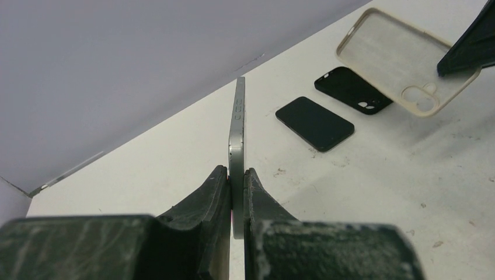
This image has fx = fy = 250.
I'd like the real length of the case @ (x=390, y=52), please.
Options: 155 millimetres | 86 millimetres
155 millimetres
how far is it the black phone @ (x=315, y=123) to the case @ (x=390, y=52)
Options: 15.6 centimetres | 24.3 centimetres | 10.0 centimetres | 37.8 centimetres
15.6 centimetres
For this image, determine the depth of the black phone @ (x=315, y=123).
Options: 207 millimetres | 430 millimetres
430 millimetres
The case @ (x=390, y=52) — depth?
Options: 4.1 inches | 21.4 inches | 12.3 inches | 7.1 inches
12.3 inches
